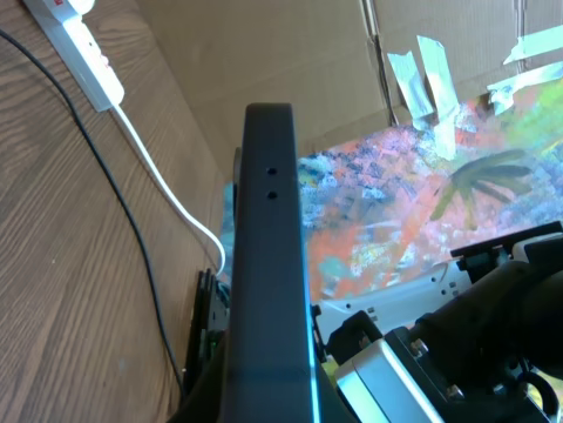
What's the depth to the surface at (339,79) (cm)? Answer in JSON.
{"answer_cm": 87.5}

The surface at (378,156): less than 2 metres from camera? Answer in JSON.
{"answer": true}

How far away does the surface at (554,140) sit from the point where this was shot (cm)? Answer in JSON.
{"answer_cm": 102.0}

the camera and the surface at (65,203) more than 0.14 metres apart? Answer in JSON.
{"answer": true}

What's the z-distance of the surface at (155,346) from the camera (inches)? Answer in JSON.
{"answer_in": 16.5}

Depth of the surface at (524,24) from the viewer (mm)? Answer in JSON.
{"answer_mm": 845}

